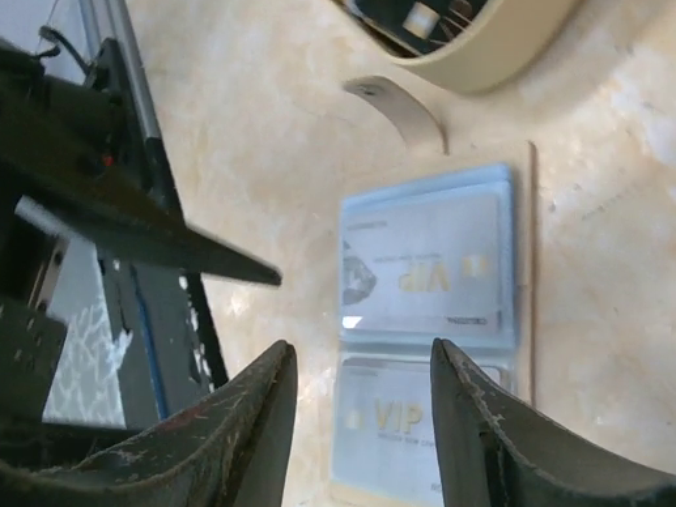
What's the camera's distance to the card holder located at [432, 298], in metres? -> 0.234 metres.
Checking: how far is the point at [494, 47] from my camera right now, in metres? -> 0.202 metres.
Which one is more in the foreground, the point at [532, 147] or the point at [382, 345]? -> The point at [532, 147].
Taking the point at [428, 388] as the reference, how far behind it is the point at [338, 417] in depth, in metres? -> 0.038 metres.
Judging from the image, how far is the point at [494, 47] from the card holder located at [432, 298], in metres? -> 0.100 metres.
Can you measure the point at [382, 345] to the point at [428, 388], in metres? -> 0.032 metres.
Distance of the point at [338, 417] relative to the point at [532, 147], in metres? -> 0.152 metres.
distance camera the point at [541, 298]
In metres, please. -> 0.208 metres.
